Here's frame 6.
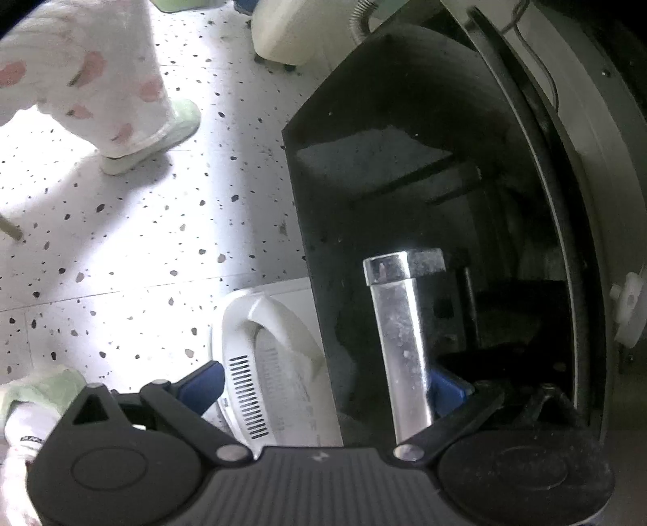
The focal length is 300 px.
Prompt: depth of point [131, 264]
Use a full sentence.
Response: Point [131, 264] has a depth from the camera of 416 mm.

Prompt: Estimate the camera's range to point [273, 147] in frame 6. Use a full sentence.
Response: From the lens, point [273, 147] in frame 6 is about 578 mm away.

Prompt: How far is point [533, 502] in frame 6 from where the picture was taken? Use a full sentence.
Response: Looking through the camera, point [533, 502] in frame 6 is about 33 mm away.

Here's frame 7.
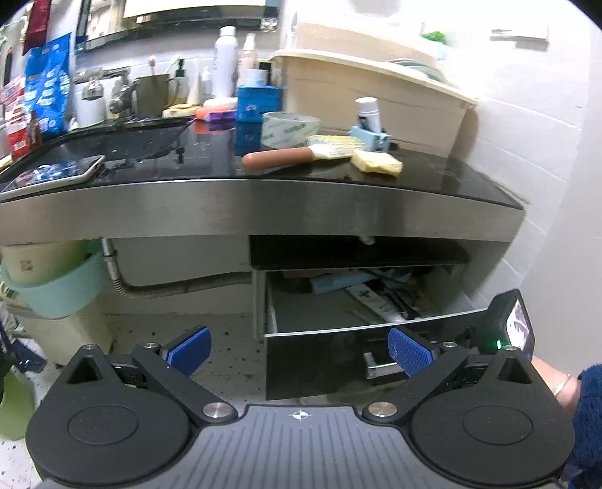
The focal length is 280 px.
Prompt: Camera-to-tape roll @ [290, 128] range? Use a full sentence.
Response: From the look of it, the tape roll @ [290, 128] is 378 mm from the camera.

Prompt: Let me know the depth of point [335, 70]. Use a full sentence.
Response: The distance between the camera and point [335, 70] comes out to 420 mm.

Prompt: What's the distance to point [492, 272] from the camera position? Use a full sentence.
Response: In this image, the depth of point [492, 272] is roughly 508 mm.

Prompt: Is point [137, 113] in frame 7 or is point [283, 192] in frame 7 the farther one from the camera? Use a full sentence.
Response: Measured from the camera, the farther of point [137, 113] in frame 7 and point [283, 192] in frame 7 is point [137, 113] in frame 7.

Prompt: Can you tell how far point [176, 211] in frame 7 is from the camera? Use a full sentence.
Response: From the look of it, point [176, 211] in frame 7 is 297 mm from the camera.

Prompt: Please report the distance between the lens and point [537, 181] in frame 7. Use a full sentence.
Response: The camera is separated from point [537, 181] in frame 7 by 380 mm.

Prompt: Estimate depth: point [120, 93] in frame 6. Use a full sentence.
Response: Point [120, 93] in frame 6 lies at roughly 223 mm from the camera.

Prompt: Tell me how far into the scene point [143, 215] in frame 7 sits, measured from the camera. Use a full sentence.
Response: In camera coordinates, point [143, 215] in frame 7 has a depth of 289 mm.

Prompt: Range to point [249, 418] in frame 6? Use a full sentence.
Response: The estimated depth of point [249, 418] in frame 6 from the camera is 373 mm.

